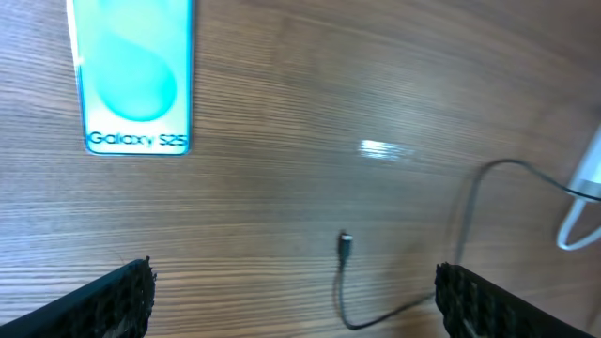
Work out which of the spot at (115, 173) and the spot at (418, 305) is closer to the camera.
Answer: spot at (115, 173)
does the spot at (100, 117) sit further than 20 inches away from the lens
Answer: No
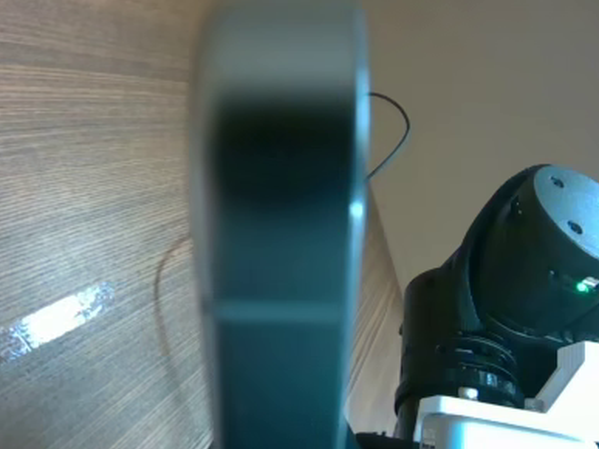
Work out which of the spot at (477, 39) and the spot at (28, 347) is closer to the camera.
Answer: spot at (28, 347)
does the spot at (522, 53) sit further than 70 inches away from the lens
Answer: No
